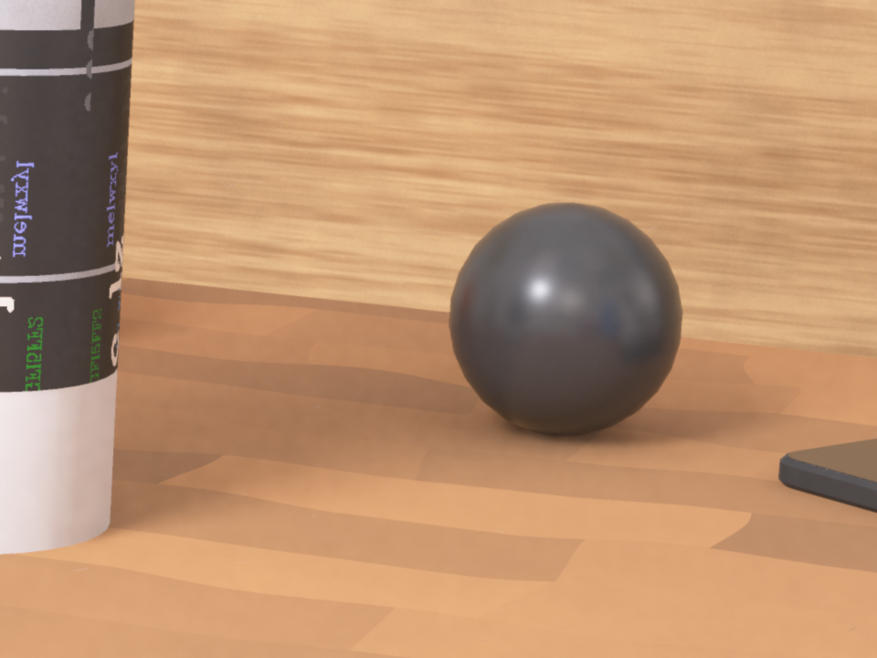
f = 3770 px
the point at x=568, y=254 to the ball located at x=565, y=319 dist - 0.019 m
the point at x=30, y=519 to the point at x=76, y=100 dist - 0.102 m
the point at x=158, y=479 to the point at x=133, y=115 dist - 0.436 m
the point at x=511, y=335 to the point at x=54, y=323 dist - 0.182 m
